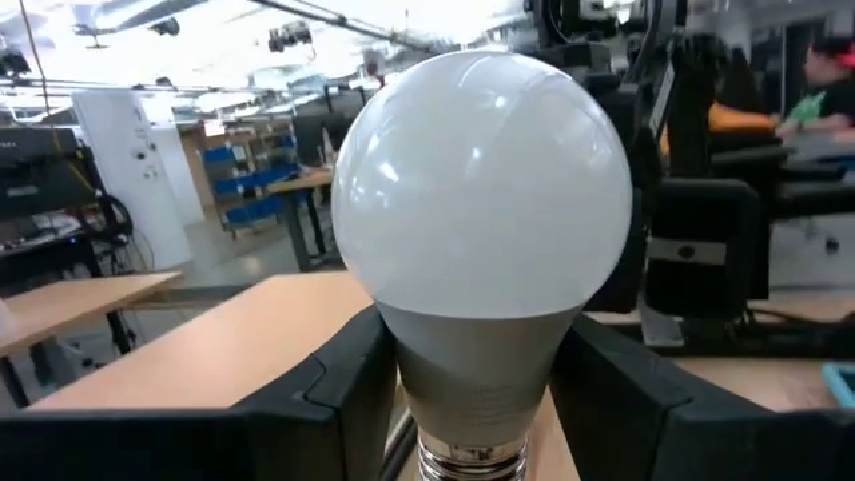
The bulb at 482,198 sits 5 cm from the gripper's fingertips.
